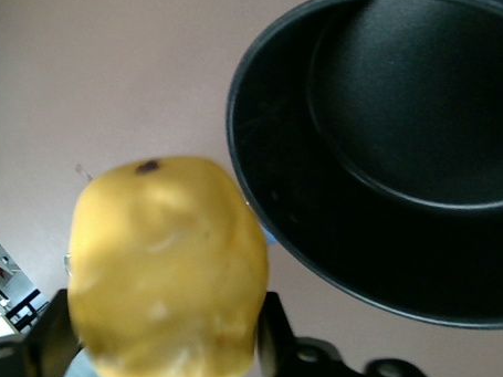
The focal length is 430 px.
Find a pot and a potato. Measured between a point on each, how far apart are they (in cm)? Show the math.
Pot: pixel (417, 142), depth ~ 26.0 cm
Potato: pixel (169, 278), depth ~ 13.6 cm
Difference across the image ~ 15.1 cm
Depth difference = 26.0 - 13.6 = 12.4 cm
Total distance = sqrt(difference across the image**2 + depth difference**2) = sqrt(15.1**2 + 12.4**2) = 19.5 cm
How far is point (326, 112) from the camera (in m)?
0.290
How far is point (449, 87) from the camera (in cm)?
23.3
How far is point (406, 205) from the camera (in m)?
0.282
